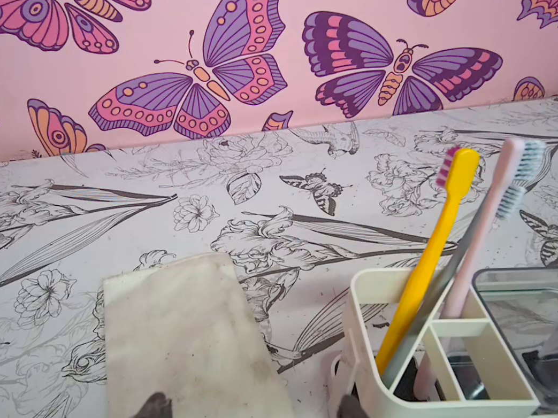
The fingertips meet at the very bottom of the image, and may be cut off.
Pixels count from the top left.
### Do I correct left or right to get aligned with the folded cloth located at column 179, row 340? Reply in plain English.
Pretty sure it's left.

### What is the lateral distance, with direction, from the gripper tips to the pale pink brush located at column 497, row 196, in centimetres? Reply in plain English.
About 12.5cm right.

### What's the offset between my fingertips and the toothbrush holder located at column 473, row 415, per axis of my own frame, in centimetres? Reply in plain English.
10.2cm right, 6.7cm down and 4.6cm forward to get there.

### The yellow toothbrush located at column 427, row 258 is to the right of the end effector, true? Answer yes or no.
Yes.

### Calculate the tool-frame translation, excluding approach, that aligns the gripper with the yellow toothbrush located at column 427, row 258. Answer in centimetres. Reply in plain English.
To center the yellow toothbrush located at column 427, row 258 on the tool axis, the gripper moves 10.1cm right and 3.0cm down.

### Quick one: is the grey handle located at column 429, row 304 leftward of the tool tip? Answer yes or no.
No.

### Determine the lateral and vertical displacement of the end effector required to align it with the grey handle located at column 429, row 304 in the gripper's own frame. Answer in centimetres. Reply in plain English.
Aligning the claw with the grey handle located at column 429, row 304 in the end effector's frame takes 10.2cm right and 5.2cm down.

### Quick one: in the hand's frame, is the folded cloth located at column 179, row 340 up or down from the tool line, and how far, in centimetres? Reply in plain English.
In gripper coordinates, the vertical correction needed to align with the folded cloth located at column 179, row 340 is 14.1cm down.

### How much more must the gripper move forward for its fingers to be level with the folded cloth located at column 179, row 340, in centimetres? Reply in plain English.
The folded cloth located at column 179, row 340: 16.3cm.

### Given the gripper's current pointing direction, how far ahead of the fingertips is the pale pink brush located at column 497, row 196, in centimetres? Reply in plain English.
The pale pink brush located at column 497, row 196: 10.5cm.

